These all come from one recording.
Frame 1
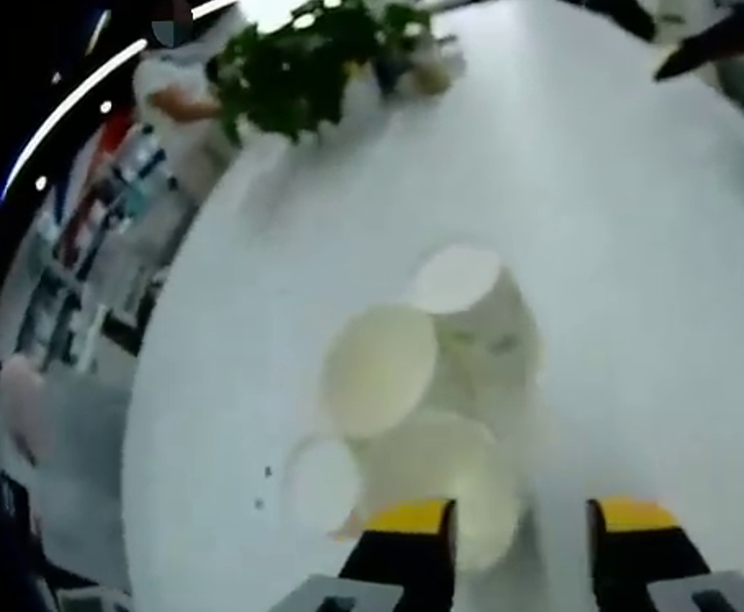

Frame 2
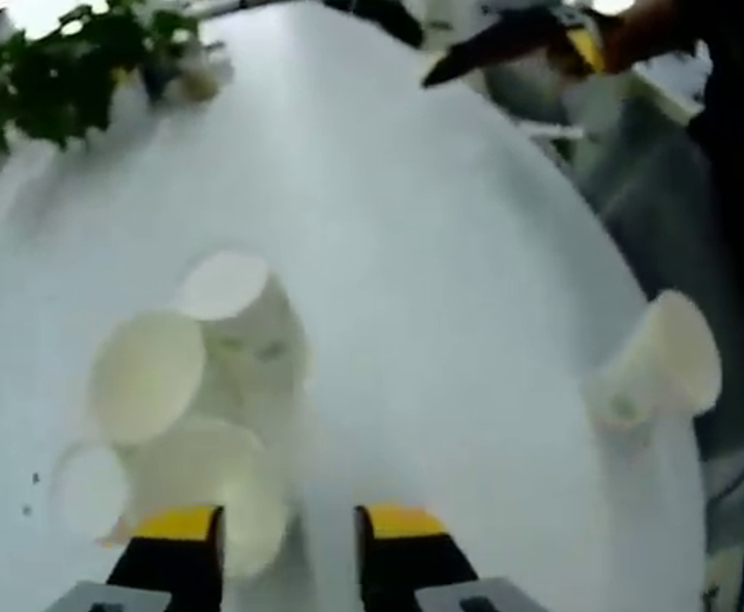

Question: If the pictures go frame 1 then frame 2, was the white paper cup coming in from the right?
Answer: Yes

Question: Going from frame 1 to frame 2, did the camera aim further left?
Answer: No

